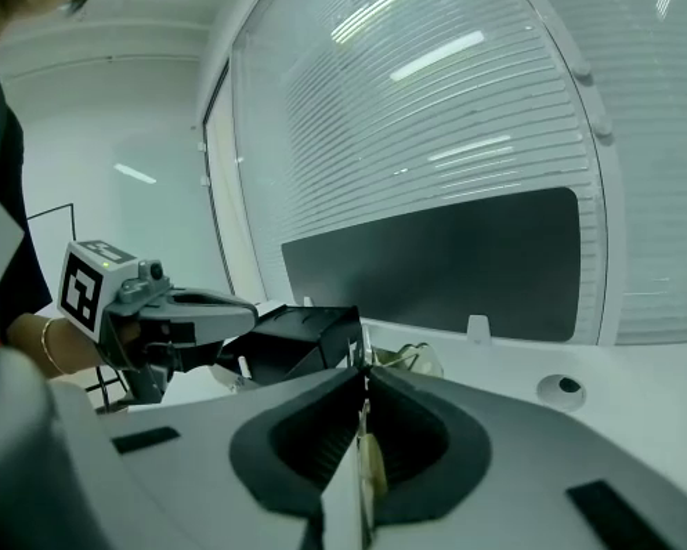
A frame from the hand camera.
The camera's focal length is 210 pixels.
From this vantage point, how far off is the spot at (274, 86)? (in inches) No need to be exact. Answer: 25 in
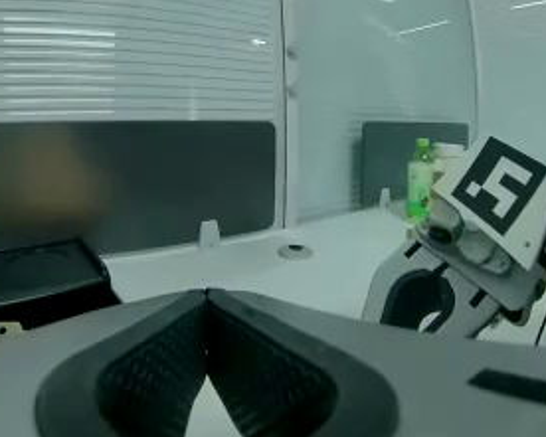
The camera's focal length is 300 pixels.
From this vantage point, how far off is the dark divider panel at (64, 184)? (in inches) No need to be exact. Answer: 16 in
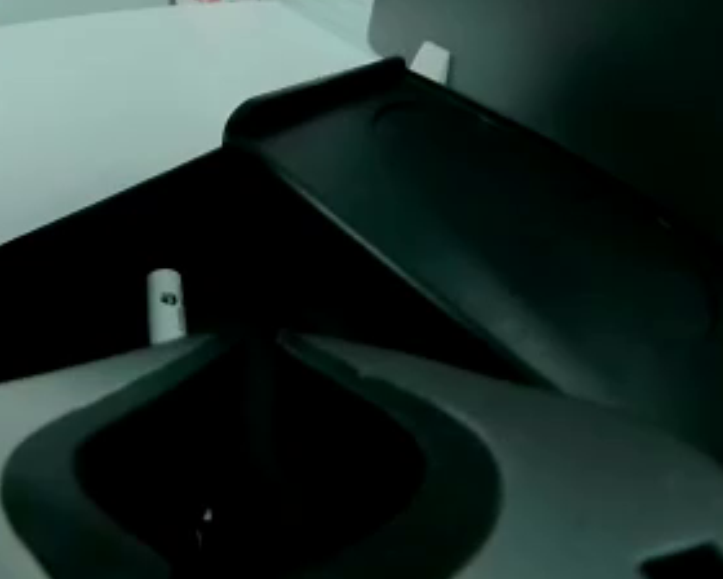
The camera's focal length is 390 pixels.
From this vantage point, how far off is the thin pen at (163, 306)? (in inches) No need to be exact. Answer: 6 in
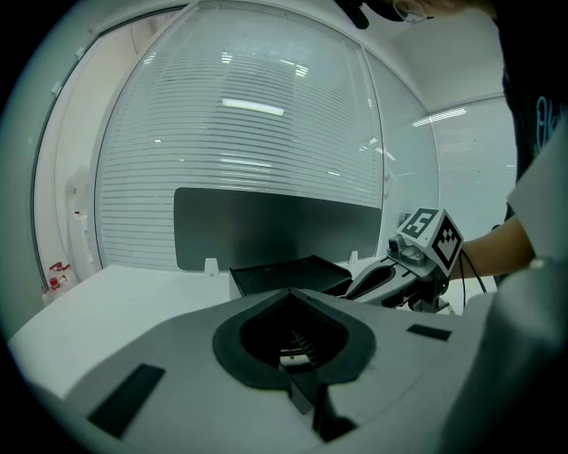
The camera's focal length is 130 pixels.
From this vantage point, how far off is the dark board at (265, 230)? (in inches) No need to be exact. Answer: 16 in
